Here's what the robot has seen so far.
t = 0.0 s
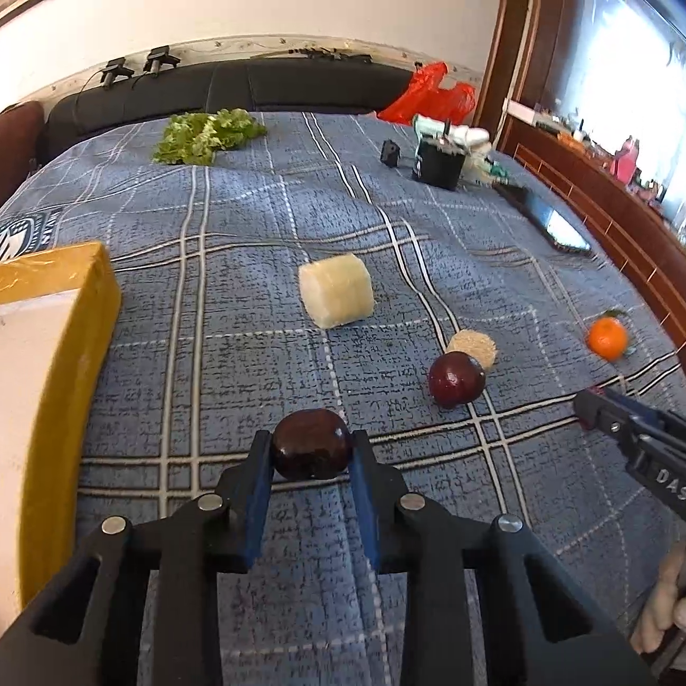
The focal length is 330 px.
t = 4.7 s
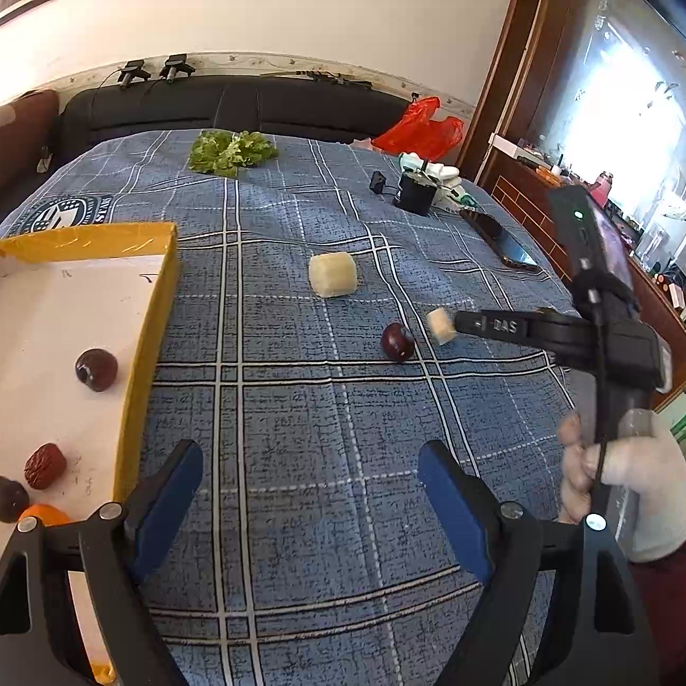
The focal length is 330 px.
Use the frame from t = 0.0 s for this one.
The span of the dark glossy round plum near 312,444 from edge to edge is 0.028 m.
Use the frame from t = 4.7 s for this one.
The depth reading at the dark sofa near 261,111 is 1.107 m.
